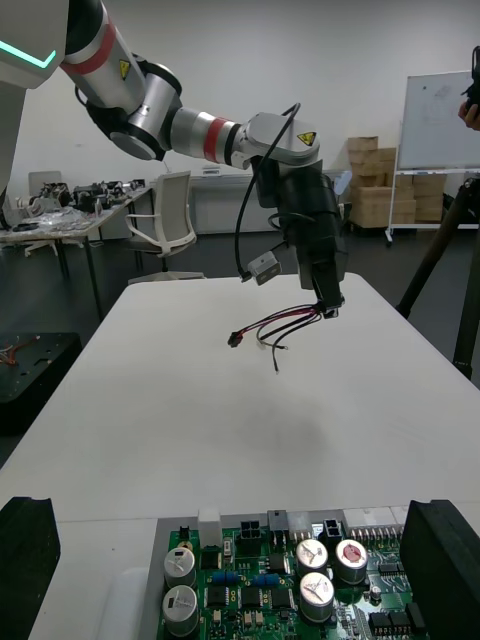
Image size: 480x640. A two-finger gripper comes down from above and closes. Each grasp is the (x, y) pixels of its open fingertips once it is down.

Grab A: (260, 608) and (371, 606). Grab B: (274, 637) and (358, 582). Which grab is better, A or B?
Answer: A

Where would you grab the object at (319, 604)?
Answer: [[266, 585], [370, 622]]

